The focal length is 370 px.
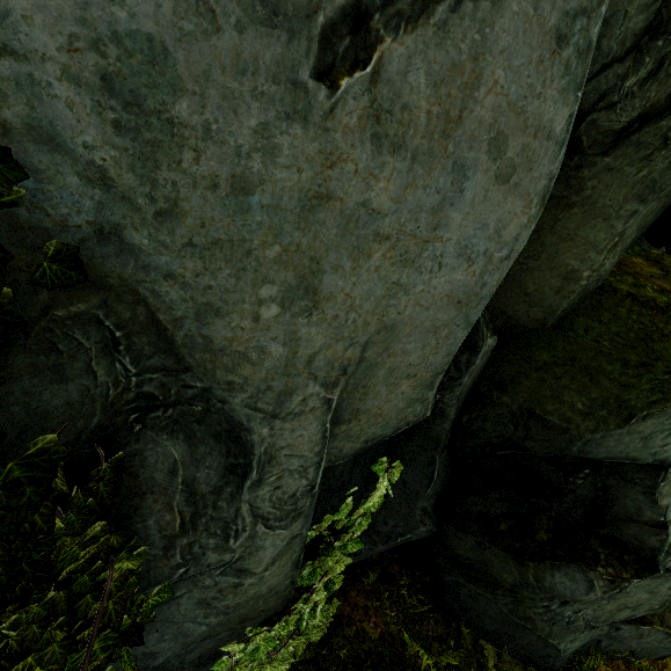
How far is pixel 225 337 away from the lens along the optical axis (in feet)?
5.86

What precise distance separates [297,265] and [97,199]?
77 cm

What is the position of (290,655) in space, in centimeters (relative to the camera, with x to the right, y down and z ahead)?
(-51, 360, 423)

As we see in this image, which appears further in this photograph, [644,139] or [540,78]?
[644,139]

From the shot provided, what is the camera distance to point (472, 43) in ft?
4.68

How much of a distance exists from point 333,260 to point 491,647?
17.9 ft

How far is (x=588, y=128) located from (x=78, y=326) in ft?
10.1

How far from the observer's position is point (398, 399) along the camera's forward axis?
2.56 m

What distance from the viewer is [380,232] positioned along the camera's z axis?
167 cm

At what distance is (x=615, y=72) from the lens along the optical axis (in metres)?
2.09

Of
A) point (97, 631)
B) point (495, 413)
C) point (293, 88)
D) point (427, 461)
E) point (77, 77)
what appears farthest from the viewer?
point (427, 461)

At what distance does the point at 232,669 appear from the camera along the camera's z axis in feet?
9.92

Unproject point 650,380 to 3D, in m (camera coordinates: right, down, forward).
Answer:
(2.43, 0.35, 2.83)

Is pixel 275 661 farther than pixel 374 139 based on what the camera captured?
Yes

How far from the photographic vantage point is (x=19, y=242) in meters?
1.31

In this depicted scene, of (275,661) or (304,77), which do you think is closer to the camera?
(304,77)

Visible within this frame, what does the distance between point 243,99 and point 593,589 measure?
5.13m

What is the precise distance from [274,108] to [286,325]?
2.95 ft

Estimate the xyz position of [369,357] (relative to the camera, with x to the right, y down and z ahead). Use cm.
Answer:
(19, 12, 213)

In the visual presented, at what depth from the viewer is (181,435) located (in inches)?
88.6

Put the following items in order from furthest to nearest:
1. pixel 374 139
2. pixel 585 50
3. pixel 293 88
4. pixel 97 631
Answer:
pixel 97 631 > pixel 585 50 > pixel 374 139 > pixel 293 88

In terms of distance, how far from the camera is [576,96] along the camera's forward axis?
5.62 ft

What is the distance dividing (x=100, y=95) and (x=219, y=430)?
170 cm
